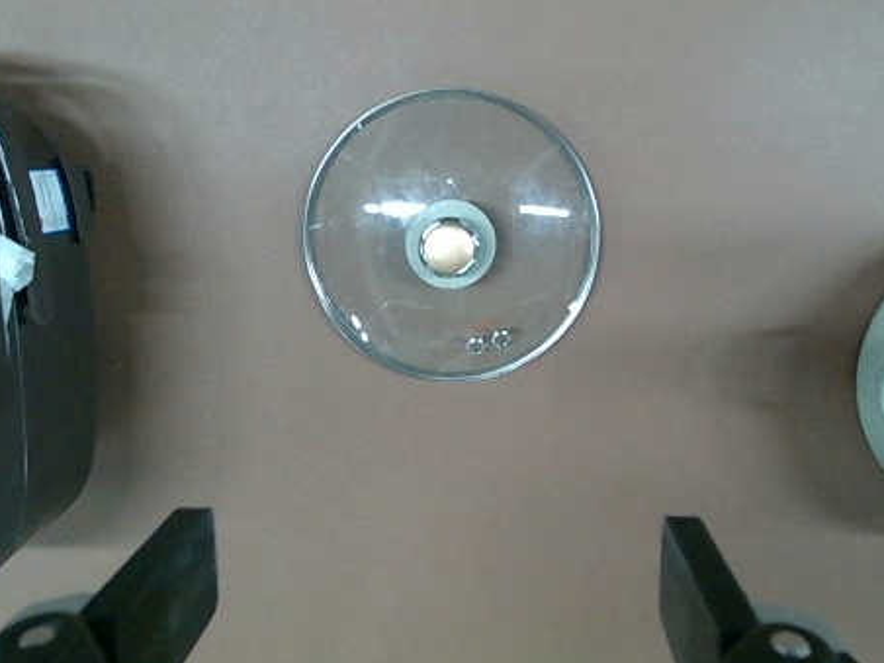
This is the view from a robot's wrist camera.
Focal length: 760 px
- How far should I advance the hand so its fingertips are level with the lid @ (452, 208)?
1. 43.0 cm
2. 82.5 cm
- 1.
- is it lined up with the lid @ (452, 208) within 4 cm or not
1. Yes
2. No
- 2.
